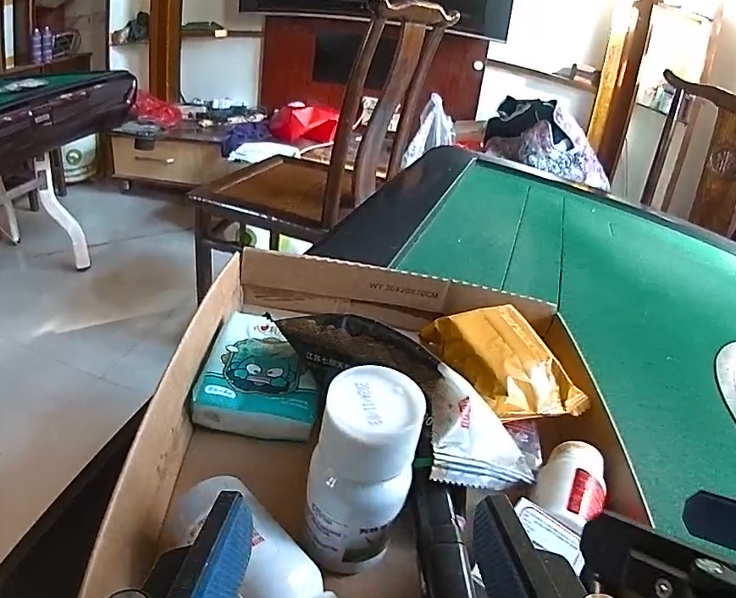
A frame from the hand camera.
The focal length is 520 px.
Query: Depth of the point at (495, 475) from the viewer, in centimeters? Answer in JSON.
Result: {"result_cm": 18}
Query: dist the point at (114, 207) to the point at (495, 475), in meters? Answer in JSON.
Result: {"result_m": 2.56}
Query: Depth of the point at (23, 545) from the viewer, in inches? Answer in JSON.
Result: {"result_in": 7}
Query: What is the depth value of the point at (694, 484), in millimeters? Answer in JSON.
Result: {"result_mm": 253}
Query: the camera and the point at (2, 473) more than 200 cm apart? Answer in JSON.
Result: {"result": false}
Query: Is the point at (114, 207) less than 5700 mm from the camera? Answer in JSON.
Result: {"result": true}
